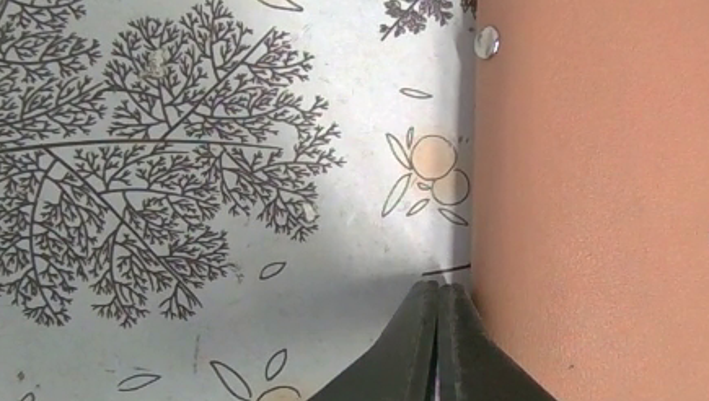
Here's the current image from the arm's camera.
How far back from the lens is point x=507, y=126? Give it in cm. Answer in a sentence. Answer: From where the picture was taken, point x=507, y=126 is about 13.8 cm away.
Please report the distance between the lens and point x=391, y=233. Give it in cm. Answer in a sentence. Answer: The distance from the camera to point x=391, y=233 comes out to 14.9 cm.
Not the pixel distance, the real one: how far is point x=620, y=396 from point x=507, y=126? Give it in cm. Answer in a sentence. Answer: Point x=620, y=396 and point x=507, y=126 are 6.0 cm apart.
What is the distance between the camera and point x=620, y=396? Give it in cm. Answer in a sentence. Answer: The distance from the camera to point x=620, y=396 is 13.7 cm.
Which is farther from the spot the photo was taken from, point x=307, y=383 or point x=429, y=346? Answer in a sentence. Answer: For point x=307, y=383 versus point x=429, y=346, the deeper object is point x=307, y=383.
